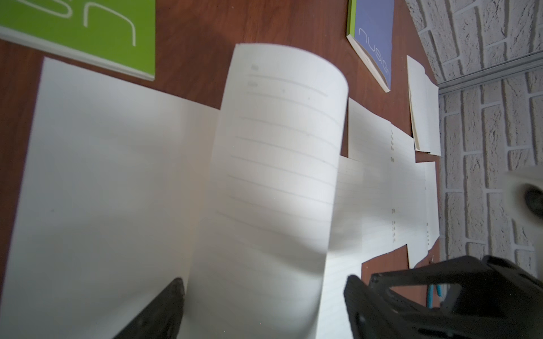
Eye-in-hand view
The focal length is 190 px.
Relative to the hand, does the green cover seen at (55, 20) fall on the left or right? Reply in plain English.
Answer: Relative to my fingers, the green cover seen at (55, 20) is on my left.
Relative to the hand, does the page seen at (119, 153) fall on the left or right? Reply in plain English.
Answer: Relative to my fingers, the page seen at (119, 153) is on my left.
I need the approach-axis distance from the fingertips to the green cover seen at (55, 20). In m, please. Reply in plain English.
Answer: In the gripper's forward direction, the gap from the tips to the green cover seen at (55, 20) measures 0.039 m.
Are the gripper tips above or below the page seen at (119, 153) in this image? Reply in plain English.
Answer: In the image, the gripper tips are below the page seen at (119, 153).
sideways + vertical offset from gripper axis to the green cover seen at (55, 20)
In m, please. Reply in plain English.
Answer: In the gripper frame, pointing the fingers straight at the green cover seen at (55, 20) calls for a shift of 0.092 m left and 0.106 m up.
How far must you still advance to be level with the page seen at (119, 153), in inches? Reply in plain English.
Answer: For the fingertips to be even with the page seen at (119, 153), the arm must advance 1.1 in.
